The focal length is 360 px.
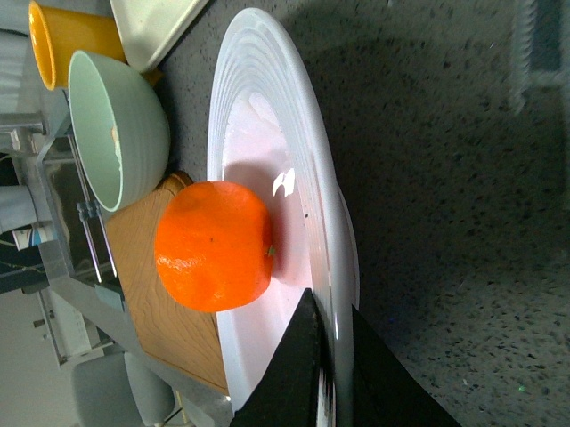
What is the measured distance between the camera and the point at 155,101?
0.302m

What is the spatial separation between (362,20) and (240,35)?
5.3 centimetres

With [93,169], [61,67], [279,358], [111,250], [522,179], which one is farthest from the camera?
[111,250]

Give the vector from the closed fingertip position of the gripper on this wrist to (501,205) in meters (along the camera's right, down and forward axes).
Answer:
(0.070, -0.027, 0.027)

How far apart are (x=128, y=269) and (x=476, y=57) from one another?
0.490 m

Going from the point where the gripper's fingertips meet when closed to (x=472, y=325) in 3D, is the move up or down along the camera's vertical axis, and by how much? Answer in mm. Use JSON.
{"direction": "down", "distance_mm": 22}

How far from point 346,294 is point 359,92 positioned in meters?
0.116

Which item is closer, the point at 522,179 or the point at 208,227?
the point at 522,179

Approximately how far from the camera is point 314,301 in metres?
0.090

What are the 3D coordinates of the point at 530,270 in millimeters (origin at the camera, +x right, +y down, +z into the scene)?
(87, 19, 125)

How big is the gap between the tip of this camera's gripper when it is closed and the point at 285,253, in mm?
92

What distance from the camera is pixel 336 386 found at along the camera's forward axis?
2.50 inches

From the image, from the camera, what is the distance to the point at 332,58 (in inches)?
6.59

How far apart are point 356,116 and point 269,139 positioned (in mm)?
46

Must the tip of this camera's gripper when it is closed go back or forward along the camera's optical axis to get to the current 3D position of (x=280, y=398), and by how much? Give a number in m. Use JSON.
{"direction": "back", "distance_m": 0.040}

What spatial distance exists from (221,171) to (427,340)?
0.495 feet

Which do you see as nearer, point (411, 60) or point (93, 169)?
point (411, 60)

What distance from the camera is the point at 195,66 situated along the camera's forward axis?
265mm

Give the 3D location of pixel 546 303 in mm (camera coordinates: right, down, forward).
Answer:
(92, 30, 123)

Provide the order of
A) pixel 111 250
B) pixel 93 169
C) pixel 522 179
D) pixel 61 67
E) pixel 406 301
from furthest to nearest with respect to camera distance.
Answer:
pixel 111 250 > pixel 93 169 > pixel 61 67 > pixel 406 301 > pixel 522 179

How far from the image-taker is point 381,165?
0.160 meters

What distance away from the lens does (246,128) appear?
194 millimetres

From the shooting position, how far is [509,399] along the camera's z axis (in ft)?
0.459

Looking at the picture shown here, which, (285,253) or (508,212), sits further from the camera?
(285,253)

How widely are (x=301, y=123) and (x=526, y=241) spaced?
9.8cm

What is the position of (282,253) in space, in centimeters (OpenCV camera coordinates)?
(-0.1, 2.0, 19.5)

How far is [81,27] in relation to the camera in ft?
1.090
